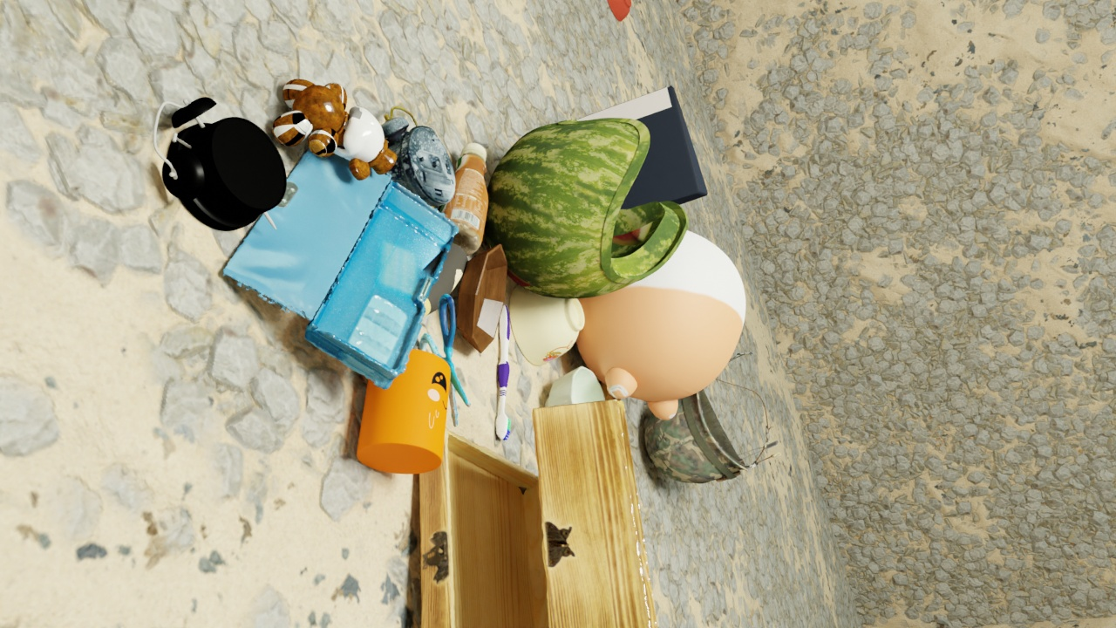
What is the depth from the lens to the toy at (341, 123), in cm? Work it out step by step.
Opposite edges: (285, 102), (396, 154)
True size across the line of sight ≈ 11.8 cm
Size in pixels = √((396 - 285)² + (154 - 102)²) = 123 px
Focal length ≈ 800 px
Distance = focal length · true size / size in pixels = 800 · 11.8 / 123 = 76.7 cm
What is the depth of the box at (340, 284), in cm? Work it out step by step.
Opposite edges: (252, 226), (415, 343)
True size across the line of sight ≈ 18.9 cm
Size in pixels = √((415 - 252)² + (343 - 226)²) = 201 px
Distance = focal length · true size / size in pixels = 800 · 18.9 / 201 = 75.2 cm
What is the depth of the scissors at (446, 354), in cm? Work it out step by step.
Opposite edges: (439, 300), (457, 425)
True size across the line of sight ≈ 12.8 cm
Size in pixels = √((457 - 439)² + (425 - 300)²) = 126 px
Distance = focal length · true size / size in pixels = 800 · 12.8 / 126 = 81.3 cm
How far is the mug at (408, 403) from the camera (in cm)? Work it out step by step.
Opposite edges: (414, 348), (414, 474)
True size across the line of sight ≈ 12.1 cm
Size in pixels = 474 - 348 = 126 px
Distance = focal length · true size / size in pixels = 800 · 12.1 / 126 = 76.8 cm
